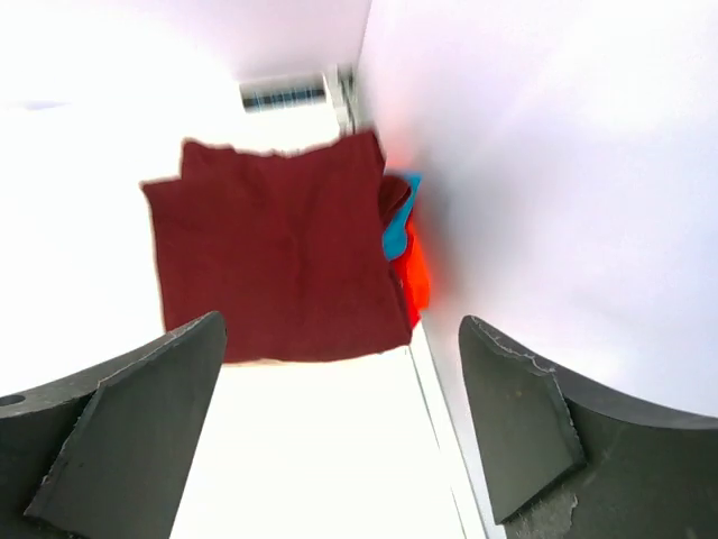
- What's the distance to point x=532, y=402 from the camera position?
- That's 88 millimeters.
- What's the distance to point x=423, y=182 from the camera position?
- That's 462 millimeters.
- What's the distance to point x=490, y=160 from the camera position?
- That's 328 millimeters.
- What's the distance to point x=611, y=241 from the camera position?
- That's 234 millimeters.
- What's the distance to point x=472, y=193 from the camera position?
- That's 367 millimeters.
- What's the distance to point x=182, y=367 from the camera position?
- That's 113 millimeters.
